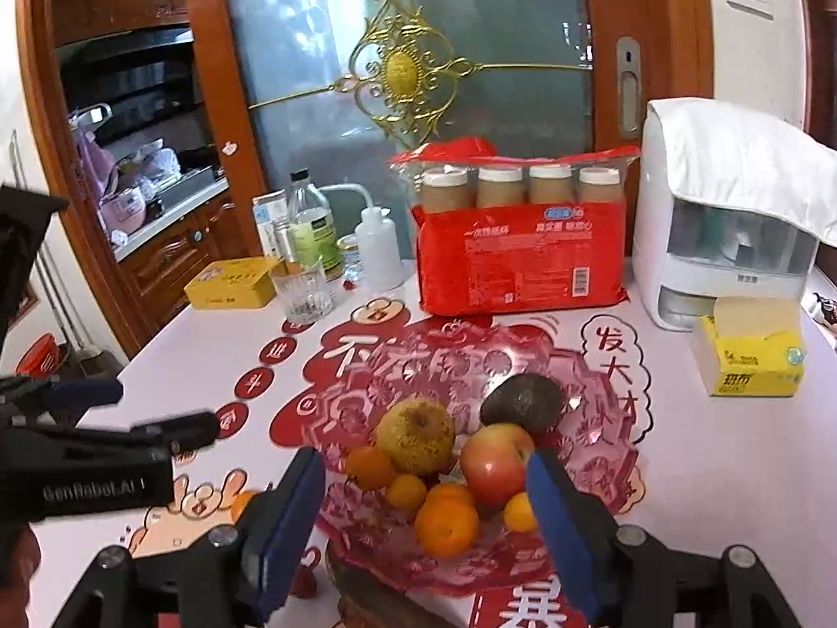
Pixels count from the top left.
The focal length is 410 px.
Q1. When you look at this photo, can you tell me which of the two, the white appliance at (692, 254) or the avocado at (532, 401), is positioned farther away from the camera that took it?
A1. The white appliance

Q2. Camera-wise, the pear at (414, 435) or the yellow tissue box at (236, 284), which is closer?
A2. The pear

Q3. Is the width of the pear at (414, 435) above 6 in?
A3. No

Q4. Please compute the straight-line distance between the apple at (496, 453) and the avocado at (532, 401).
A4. 6.1 cm

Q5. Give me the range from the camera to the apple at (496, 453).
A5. 30.3 cm

